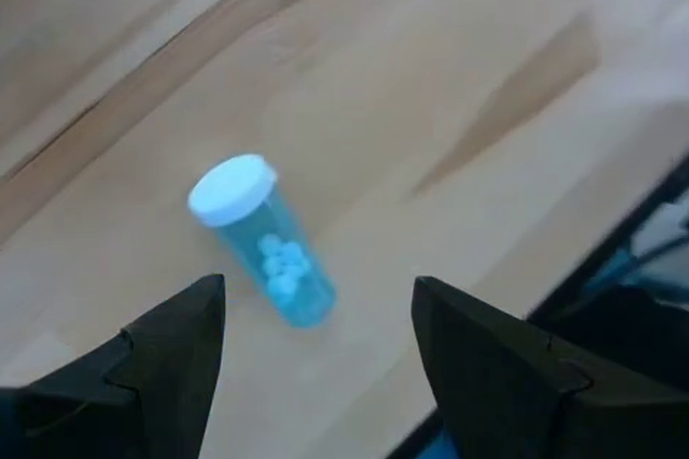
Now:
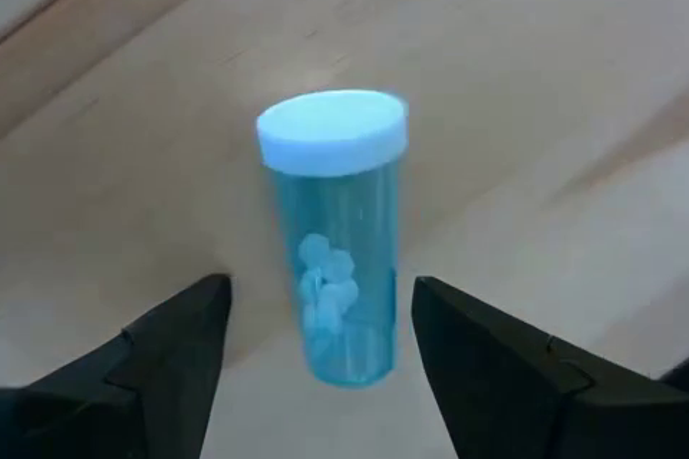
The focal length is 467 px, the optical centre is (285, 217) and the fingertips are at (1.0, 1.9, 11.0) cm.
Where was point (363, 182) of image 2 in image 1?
[260, 209]
